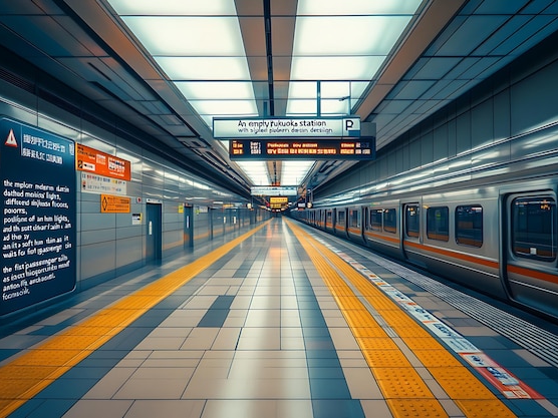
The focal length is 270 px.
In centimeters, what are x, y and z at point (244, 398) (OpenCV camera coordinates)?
(-30, 165, 234)

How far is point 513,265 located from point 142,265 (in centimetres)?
830

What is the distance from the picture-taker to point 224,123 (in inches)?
215

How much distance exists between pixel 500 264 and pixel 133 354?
5.42 m

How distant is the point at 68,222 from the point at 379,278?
6354 millimetres

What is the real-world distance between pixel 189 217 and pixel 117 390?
9.80 m

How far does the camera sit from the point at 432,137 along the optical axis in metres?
6.98

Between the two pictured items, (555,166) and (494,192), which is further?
(494,192)

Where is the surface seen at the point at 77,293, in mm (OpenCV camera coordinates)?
(-3865, 1620, 5182)

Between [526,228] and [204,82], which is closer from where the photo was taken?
[526,228]

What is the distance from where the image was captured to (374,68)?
4550mm

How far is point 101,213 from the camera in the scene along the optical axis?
583 centimetres

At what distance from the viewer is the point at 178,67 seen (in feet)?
14.8

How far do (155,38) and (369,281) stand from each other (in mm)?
5868

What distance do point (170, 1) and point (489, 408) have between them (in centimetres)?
516

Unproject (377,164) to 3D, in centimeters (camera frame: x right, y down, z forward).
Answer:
(399, -178, 1079)

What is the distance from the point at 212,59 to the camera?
14.2 ft

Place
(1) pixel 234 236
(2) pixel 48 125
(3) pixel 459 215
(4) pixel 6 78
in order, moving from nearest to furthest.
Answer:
(4) pixel 6 78 → (2) pixel 48 125 → (3) pixel 459 215 → (1) pixel 234 236

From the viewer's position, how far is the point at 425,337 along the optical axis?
3.33m

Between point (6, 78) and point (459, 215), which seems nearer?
point (6, 78)

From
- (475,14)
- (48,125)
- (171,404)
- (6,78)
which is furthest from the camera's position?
(48,125)

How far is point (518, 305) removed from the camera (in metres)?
4.17

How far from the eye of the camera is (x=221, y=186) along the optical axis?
56.8 feet
